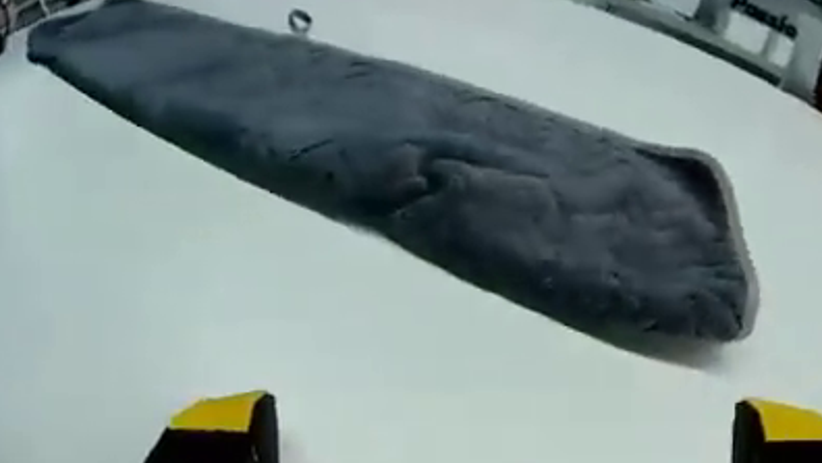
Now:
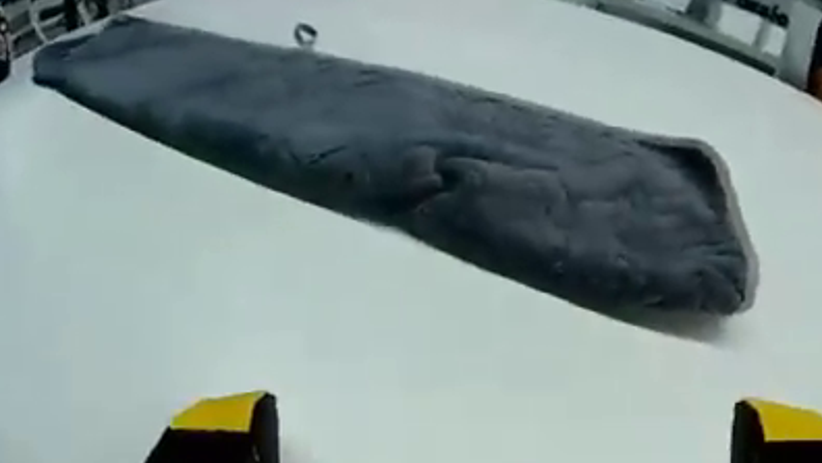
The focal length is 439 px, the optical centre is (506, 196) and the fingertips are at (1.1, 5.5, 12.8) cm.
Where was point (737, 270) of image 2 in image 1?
[736, 295]
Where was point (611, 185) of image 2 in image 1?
[606, 196]
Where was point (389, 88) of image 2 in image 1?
[380, 81]
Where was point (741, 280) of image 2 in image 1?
[739, 305]
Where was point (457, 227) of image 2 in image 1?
[439, 234]
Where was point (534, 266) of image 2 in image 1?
[522, 281]
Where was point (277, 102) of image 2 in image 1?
[264, 92]
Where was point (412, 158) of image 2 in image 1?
[396, 158]
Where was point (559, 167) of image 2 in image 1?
[550, 174]
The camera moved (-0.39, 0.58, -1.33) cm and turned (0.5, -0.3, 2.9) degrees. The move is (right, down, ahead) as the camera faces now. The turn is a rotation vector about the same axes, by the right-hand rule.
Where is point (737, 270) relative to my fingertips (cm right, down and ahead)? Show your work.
Same point in image 1: (736, 295)
Lens distortion: too large to triangulate
Estimated depth ≈ 18.9 cm
Right of the camera ≈ 11.2 cm
Down from the camera ≈ 3.6 cm
Offset = (right, down, depth) − fingertips = (11.2, 3.6, 18.9) − (1.1, 5.5, 12.8) = (10.1, -1.9, 6.1) cm
Between the fingers? no
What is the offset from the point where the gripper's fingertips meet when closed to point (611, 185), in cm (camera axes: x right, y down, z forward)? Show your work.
Same point in image 1: (606, 196)
Lens distortion: too large to triangulate
Estimated depth ≈ 25.2 cm
Right of the camera ≈ 6.2 cm
Down from the camera ≈ -0.6 cm
Offset = (right, down, depth) − fingertips = (6.2, -0.6, 25.2) − (1.1, 5.5, 12.8) = (5.1, -6.1, 12.4) cm
Between the fingers? no
